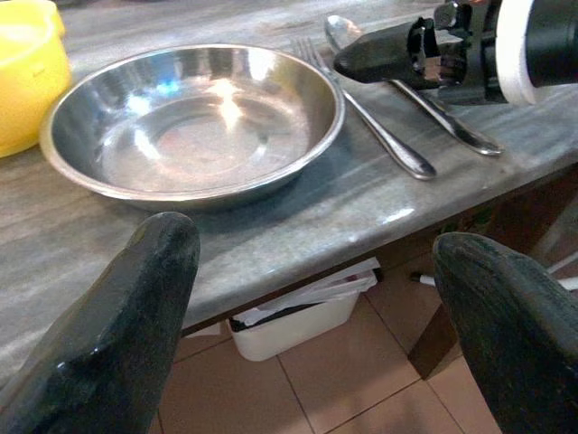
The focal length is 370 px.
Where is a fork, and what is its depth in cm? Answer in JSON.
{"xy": [404, 155], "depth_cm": 22.0}
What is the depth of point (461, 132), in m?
0.24
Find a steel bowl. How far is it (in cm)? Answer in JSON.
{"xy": [193, 127], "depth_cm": 24.7}
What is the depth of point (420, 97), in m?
0.26
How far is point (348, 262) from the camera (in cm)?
19.6
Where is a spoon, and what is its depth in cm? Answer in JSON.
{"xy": [341, 31], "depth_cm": 31.6}
